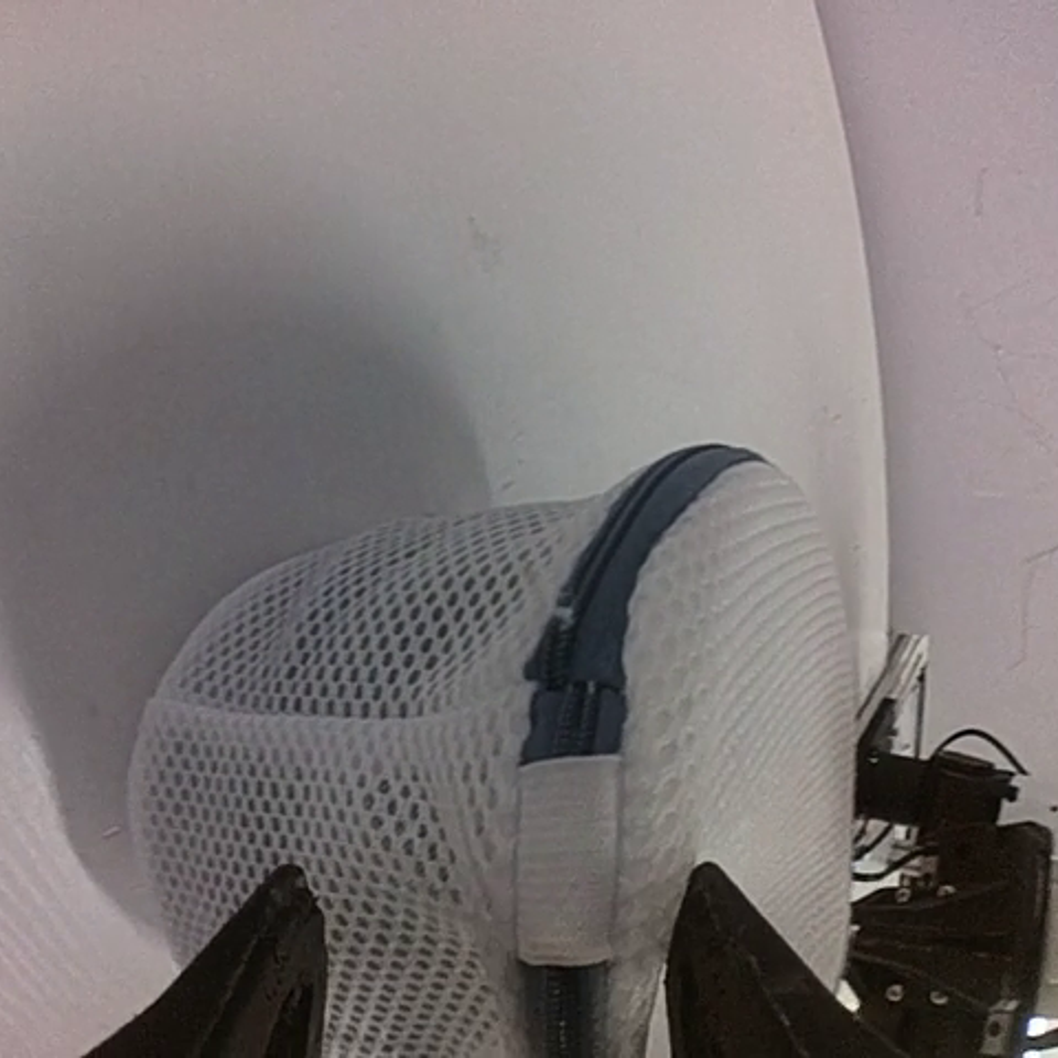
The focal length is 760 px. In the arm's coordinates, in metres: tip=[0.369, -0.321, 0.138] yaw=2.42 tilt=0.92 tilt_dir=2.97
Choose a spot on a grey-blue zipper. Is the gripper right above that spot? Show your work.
Grey-blue zipper: pixel (576, 666)
Going straight down, the gripper lands at: (499, 905)
Offset right in the image ~ 0.007 m
Offset up in the image ~ 0.034 m
Image right, in the arm's axes = (cos(yaw), sin(yaw)) = (cos(2.42), sin(2.42)) = (-0.751, 0.661)
Image up, in the arm's axes = (-sin(yaw), cos(yaw)) = (-0.661, -0.751)
Move = offset right * image right + offset up * image up = 0.007 * (-0.751, 0.661) + 0.034 * (-0.661, -0.751) = (-0.028, -0.021) m
Target = tip + move = (0.369, -0.321) + (-0.028, -0.021) = (0.341, -0.342) m
Length of the move = sqrt((-0.028)**2 + (-0.021)**2) = 0.035 m
Lined up (within 0.02 m)? 0.035 >= 0.02, so no
